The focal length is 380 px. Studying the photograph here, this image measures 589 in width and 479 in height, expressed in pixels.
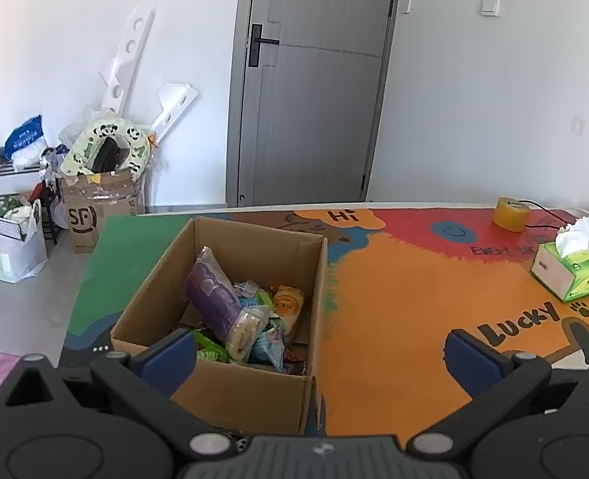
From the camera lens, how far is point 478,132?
130.5cm

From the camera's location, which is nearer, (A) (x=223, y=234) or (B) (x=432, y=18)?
(A) (x=223, y=234)

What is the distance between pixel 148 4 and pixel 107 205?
0.993 m

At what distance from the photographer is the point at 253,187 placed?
213.1 cm

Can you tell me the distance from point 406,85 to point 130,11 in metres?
1.443

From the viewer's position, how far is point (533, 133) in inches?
40.67

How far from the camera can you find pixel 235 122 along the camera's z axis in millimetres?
1913

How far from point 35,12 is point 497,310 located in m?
2.195

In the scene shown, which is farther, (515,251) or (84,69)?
(84,69)

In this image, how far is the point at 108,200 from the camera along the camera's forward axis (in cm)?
160.7

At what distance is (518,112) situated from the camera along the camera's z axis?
3.559 feet

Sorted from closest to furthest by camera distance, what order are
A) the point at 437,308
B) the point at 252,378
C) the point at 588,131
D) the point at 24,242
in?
the point at 252,378 → the point at 437,308 → the point at 588,131 → the point at 24,242

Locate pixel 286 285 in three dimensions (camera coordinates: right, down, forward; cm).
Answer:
(-1.0, 5.2, 43.2)

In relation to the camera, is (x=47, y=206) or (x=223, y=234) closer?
(x=223, y=234)

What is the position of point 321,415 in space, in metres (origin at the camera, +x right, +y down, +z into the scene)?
(0.022, 0.159, 0.318)

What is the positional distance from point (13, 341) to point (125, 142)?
97.0 centimetres

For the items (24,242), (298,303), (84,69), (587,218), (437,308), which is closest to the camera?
(298,303)

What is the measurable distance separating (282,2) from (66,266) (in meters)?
1.677

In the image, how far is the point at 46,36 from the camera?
1404mm

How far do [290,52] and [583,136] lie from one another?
145.6 cm

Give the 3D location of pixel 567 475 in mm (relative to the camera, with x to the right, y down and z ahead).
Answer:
(44, 39, 41)

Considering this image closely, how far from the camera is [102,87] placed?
1.628 m

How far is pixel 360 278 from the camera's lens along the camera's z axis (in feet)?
1.702
